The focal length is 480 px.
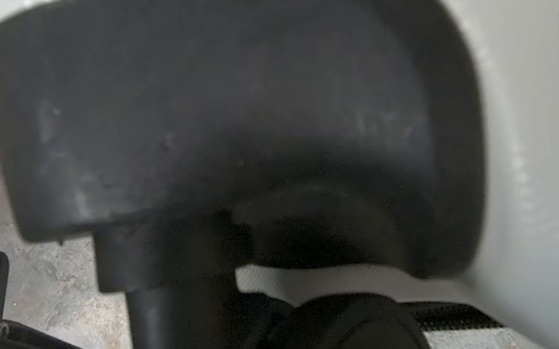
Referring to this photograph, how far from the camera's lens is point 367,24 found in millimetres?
53

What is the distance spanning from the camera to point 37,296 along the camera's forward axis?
311 mm

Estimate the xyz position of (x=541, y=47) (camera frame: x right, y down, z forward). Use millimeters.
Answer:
(28, -13, 52)

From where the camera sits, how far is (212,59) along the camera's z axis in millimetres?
56

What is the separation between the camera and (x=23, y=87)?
5.9 centimetres

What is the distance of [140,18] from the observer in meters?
0.056

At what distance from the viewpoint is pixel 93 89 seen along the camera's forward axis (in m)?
0.058

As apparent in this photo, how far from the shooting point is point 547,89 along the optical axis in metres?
0.052

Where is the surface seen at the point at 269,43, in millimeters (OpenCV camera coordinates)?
(-1, -14, 55)

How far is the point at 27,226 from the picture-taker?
6.3 cm

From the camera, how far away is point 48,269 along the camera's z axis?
30.9 cm
